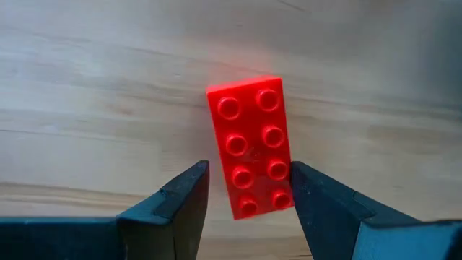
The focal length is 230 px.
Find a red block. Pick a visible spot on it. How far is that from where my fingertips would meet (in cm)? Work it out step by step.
Where the fingertips would meet: at (254, 173), depth ~ 11.0 cm
Red block: at (246, 102), depth ~ 9.8 cm
Forward = object depth - fingertip depth = 9.8 - 11.0 = -1.2 cm
Right of the fingertips ~ -0.4 cm
Down from the fingertips ~ -3.2 cm
Distance = sqrt(forward**2 + right**2 + down**2) = sqrt((-1.2)**2 + (-0.4)**2 + (-3.2)**2) = 3.4 cm
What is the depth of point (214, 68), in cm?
11.3
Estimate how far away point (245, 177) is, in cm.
10.7
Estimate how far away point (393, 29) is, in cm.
11.4
